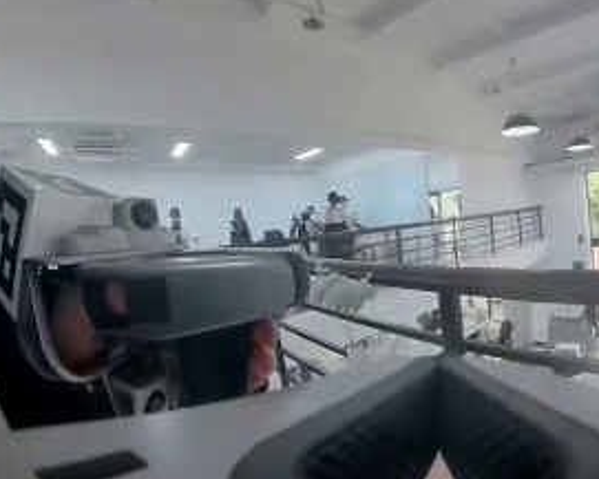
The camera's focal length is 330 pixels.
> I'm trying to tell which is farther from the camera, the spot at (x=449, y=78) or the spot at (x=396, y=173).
The spot at (x=396, y=173)
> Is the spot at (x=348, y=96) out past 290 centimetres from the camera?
Yes
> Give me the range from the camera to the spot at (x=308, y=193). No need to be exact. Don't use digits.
Six hundred sixty-one centimetres
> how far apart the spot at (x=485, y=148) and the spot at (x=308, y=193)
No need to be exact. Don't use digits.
Three hundred fifty-four centimetres
